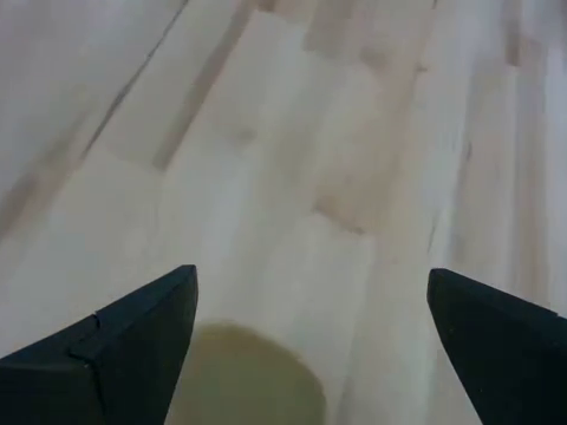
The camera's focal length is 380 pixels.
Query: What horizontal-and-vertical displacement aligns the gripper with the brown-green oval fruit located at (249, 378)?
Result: Left by 0.025 m, down by 0.084 m.
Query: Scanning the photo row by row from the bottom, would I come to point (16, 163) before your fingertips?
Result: No.
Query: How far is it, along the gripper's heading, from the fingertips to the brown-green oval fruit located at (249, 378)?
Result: Around 0.052 m.
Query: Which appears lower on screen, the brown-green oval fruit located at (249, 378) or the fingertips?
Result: The brown-green oval fruit located at (249, 378).
